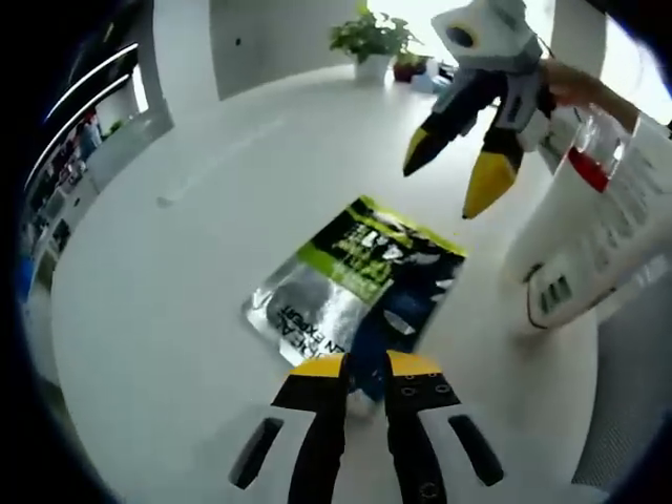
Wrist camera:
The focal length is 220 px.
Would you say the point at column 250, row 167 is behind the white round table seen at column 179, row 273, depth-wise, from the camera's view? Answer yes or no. yes
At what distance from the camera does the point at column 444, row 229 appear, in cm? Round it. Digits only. 20
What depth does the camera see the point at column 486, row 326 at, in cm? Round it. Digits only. 14
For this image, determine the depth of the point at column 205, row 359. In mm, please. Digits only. 125
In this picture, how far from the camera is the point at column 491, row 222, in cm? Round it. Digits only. 21
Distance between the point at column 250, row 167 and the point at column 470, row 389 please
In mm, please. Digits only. 345
